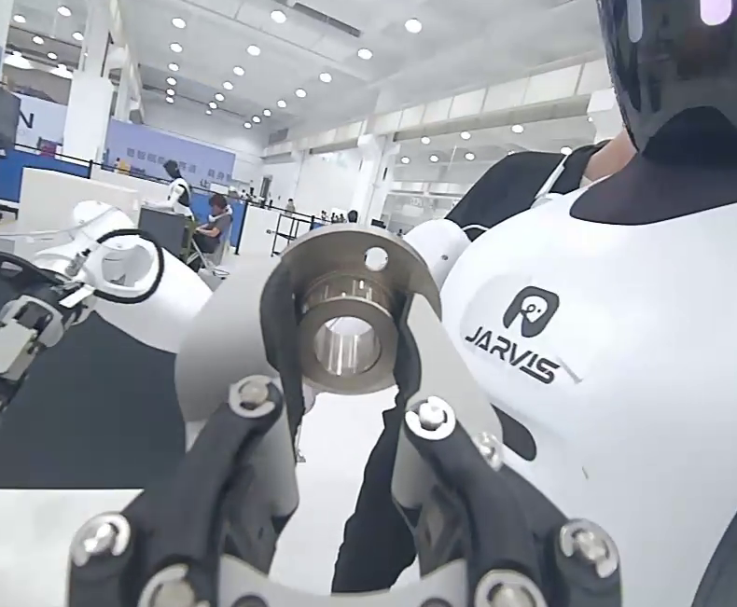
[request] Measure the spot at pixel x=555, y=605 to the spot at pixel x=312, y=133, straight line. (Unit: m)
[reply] around 8.228 m
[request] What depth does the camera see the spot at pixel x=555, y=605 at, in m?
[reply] around 0.066 m
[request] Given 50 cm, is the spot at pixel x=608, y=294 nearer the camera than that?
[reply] yes
